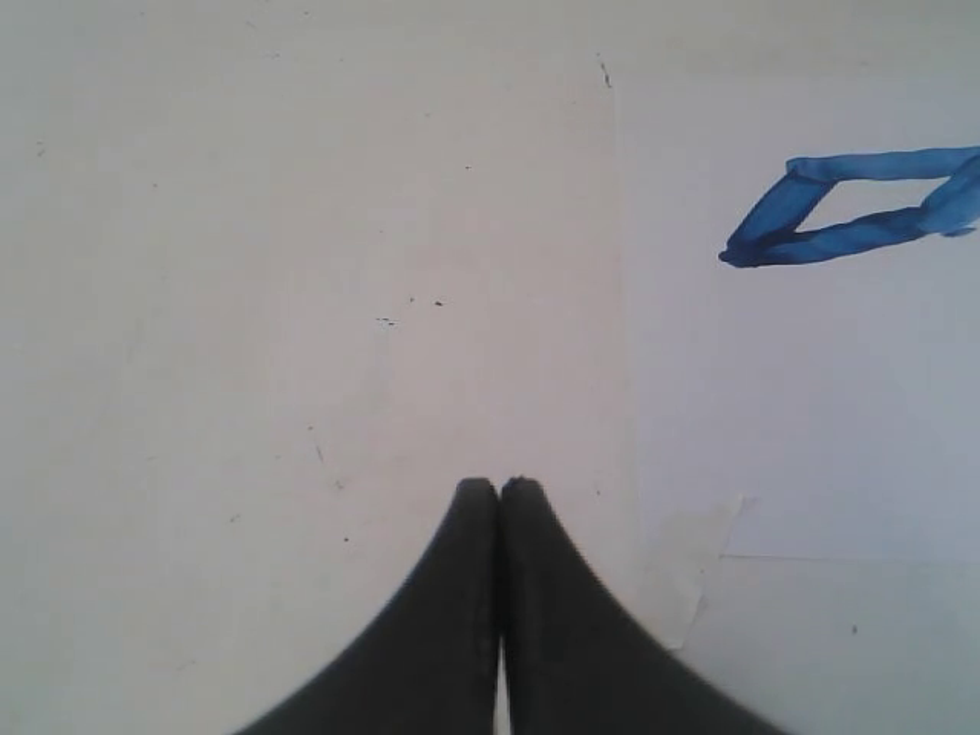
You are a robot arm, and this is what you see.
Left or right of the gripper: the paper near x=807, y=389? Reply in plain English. To line up with the paper near x=807, y=389, the gripper must shift right.
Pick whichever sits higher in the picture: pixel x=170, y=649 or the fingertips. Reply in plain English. The fingertips are higher in the picture.
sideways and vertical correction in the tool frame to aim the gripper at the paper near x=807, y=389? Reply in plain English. To line the gripper up with the paper near x=807, y=389 in its own frame, it should move 11.8 centimetres right and 4.7 centimetres down.
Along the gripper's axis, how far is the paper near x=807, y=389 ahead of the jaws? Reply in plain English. The forward distance from the fingertips along the approach axis to the paper near x=807, y=389 is 15.7 centimetres.
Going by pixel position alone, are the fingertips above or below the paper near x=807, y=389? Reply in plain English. The fingertips appear below the paper near x=807, y=389 in the image.
